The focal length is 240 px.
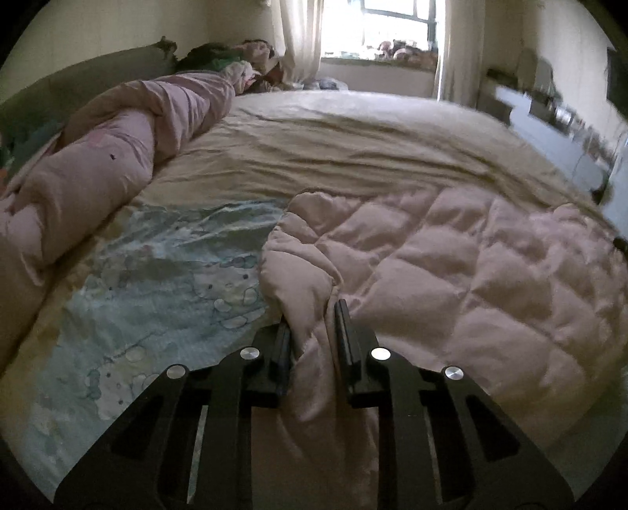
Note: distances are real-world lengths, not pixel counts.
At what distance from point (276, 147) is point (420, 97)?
7.558 feet

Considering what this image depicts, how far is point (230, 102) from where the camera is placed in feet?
2.607

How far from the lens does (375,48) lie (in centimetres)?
185.9

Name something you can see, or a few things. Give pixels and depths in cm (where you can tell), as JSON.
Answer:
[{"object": "bed", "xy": [353, 130], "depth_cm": 64.4}, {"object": "quilted pink jacket", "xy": [451, 267]}, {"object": "pale blue printed sheet", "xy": [157, 283], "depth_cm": 28.6}, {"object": "rolled pink duvet", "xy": [118, 149], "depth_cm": 36.2}]

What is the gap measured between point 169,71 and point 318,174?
1576mm

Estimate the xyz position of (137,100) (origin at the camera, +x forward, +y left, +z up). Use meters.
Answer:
(0.411, 0.461, 0.392)

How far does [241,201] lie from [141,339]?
0.274 metres

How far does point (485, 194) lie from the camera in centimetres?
39.6

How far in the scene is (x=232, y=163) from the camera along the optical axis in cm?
51.4

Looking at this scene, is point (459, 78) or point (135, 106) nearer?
point (135, 106)

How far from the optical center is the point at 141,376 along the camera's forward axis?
0.631ft

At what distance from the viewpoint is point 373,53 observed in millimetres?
1847

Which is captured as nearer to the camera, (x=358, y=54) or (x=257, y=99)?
(x=257, y=99)

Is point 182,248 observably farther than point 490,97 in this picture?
No

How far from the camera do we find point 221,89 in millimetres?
697

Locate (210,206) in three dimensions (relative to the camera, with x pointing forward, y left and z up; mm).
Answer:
(395, 183, 78)

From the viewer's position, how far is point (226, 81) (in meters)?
0.709

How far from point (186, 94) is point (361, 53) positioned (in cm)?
228.9
